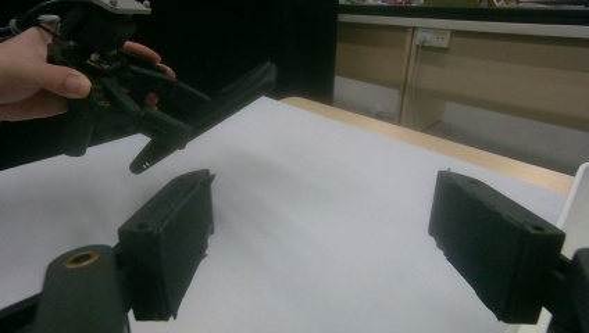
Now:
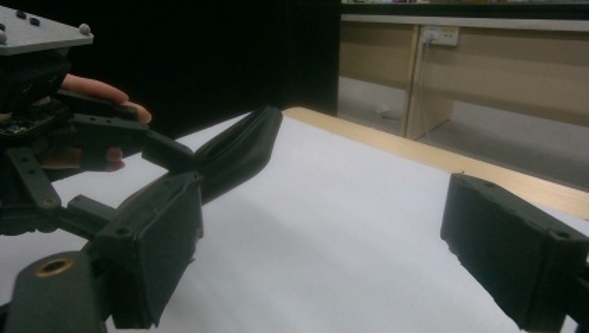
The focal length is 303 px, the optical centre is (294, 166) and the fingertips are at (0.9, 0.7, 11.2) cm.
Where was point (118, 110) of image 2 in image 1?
[154, 67]
